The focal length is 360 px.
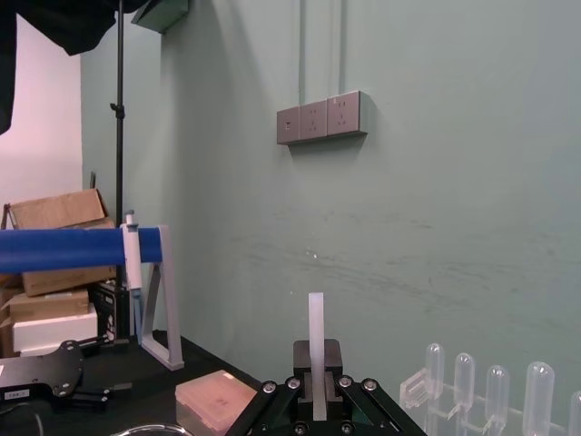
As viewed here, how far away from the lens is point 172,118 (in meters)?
1.45

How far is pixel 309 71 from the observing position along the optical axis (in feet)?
2.98

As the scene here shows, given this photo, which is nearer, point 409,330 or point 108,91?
point 409,330

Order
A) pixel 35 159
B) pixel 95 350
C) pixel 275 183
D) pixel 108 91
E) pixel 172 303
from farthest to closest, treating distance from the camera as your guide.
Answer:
pixel 35 159 > pixel 108 91 > pixel 275 183 > pixel 172 303 > pixel 95 350

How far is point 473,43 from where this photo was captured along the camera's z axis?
2.062 feet

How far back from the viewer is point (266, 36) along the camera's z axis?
1024 mm

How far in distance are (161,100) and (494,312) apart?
4.781 ft

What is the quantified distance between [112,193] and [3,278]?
0.68m

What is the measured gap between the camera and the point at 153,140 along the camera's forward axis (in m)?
1.59

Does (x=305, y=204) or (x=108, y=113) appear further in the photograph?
(x=108, y=113)

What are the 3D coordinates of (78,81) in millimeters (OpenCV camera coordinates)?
(-1450, -959, 2382)

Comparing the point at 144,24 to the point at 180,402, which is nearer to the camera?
the point at 180,402

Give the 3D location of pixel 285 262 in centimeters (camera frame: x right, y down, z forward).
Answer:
(-2.4, 10.9, 99.6)

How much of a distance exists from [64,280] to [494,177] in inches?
72.30

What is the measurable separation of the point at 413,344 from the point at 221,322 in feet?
2.37

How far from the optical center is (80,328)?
1607 millimetres

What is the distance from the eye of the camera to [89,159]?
232.9 cm

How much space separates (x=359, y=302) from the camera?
82.1cm

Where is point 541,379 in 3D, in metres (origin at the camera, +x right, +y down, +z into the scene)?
(0.153, 0.096, 0.219)

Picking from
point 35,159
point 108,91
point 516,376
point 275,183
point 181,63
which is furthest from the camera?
point 35,159

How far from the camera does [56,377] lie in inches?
15.56

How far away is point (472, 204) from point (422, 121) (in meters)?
0.19

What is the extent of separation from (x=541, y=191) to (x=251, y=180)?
745mm
